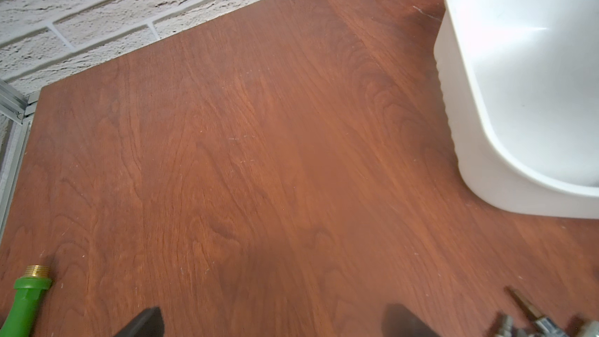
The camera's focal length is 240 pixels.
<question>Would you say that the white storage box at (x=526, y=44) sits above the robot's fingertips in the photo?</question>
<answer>yes</answer>
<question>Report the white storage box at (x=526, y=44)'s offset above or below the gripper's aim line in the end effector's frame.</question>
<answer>up: 9.4 cm</answer>
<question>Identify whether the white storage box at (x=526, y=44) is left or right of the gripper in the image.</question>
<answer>right</answer>
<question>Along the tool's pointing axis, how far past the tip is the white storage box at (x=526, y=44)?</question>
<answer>24.6 cm</answer>
